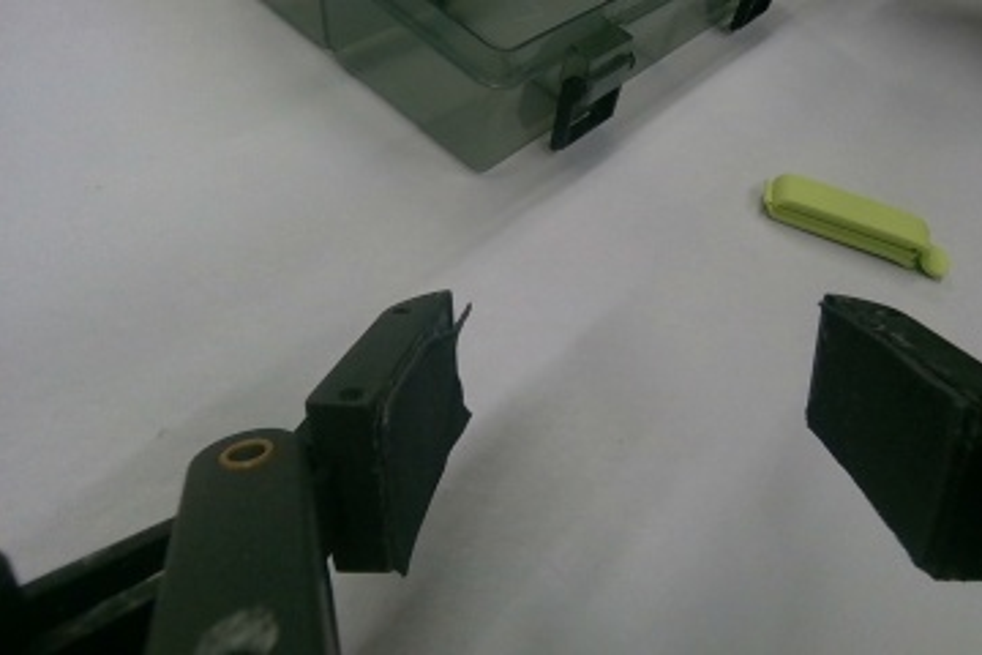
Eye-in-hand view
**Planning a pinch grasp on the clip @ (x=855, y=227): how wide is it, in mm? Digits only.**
18

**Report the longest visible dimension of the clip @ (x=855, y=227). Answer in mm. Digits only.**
66

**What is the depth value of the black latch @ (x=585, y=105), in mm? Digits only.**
167

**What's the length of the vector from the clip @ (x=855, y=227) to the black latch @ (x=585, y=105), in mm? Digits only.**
94

